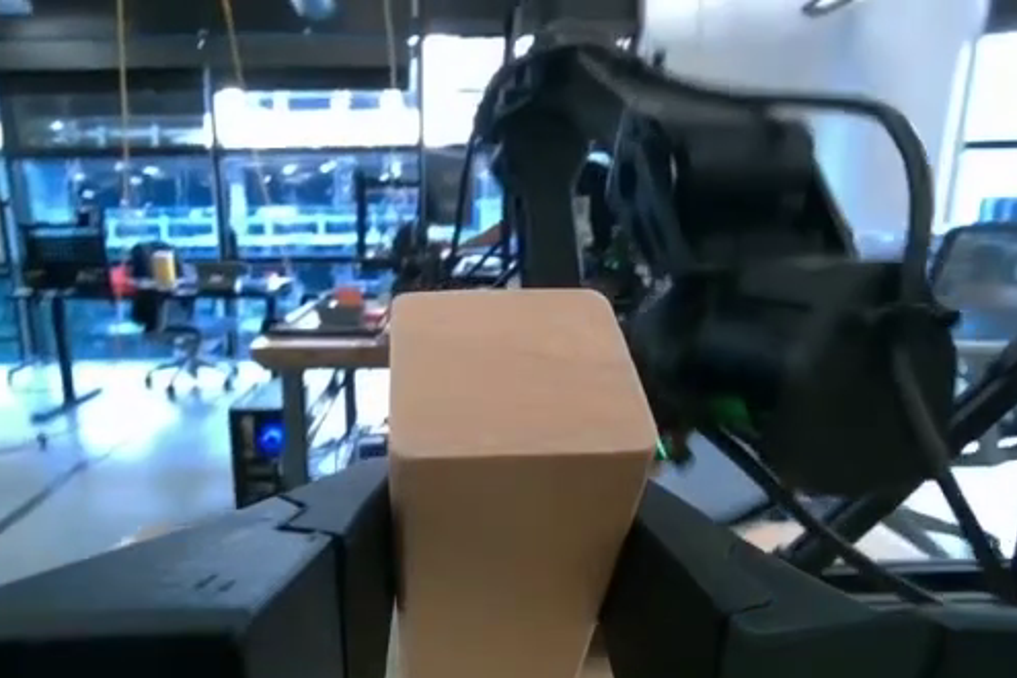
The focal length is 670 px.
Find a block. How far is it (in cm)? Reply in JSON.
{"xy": [524, 432], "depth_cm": 7.5}
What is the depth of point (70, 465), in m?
3.01
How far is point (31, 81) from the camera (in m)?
3.88
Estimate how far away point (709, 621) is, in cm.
6.3
